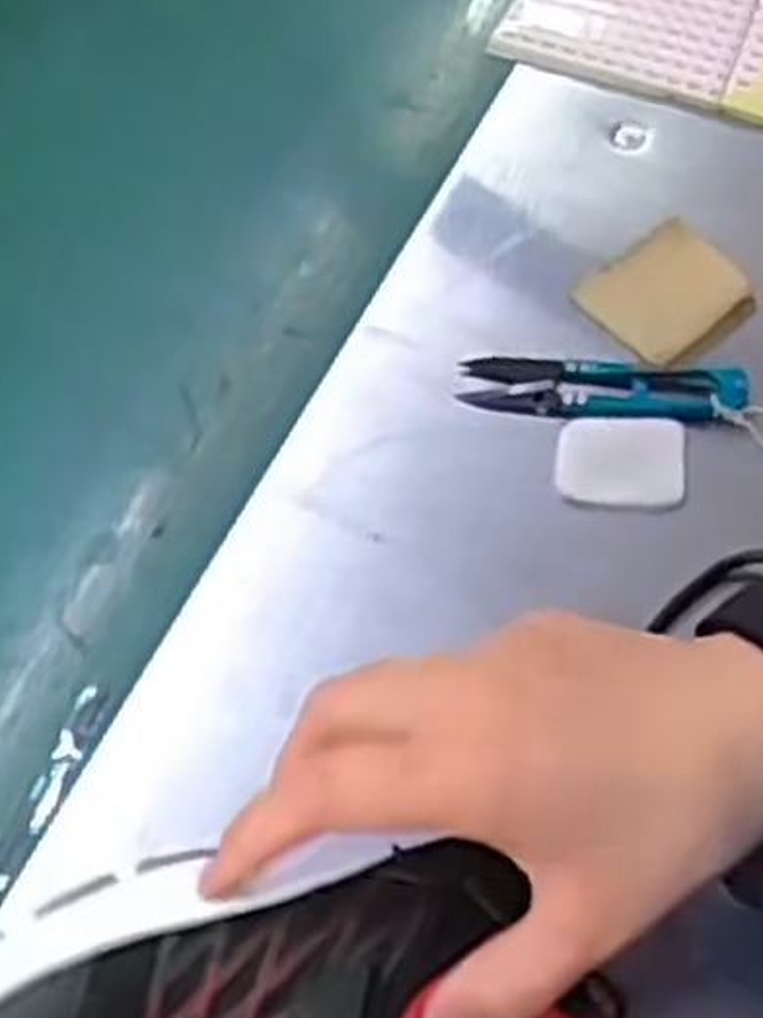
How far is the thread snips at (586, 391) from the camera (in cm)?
54.9
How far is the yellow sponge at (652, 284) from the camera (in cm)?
58.1
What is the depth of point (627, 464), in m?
0.53
